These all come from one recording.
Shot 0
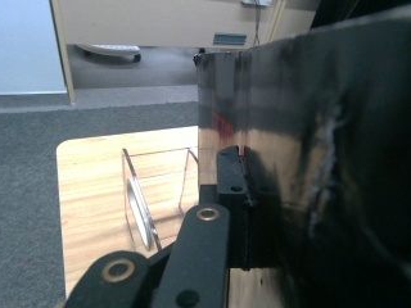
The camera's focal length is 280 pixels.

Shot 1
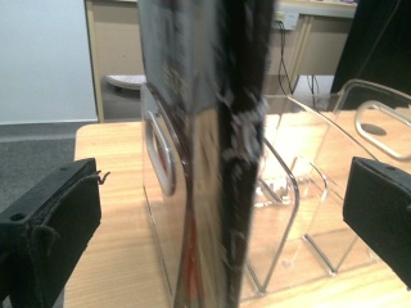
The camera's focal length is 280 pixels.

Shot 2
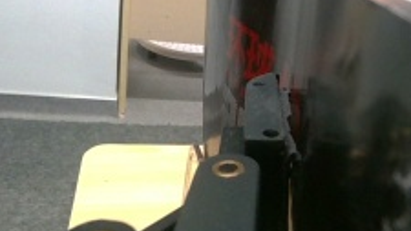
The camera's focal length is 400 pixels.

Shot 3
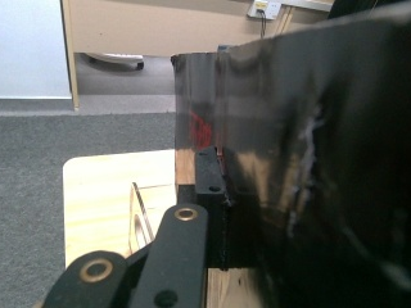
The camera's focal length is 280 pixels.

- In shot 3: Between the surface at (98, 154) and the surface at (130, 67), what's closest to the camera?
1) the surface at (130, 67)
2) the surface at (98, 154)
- 2
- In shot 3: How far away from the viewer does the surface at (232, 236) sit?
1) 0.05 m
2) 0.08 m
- 2
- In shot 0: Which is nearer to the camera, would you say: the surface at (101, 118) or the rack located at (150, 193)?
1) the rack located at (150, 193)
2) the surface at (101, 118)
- 1
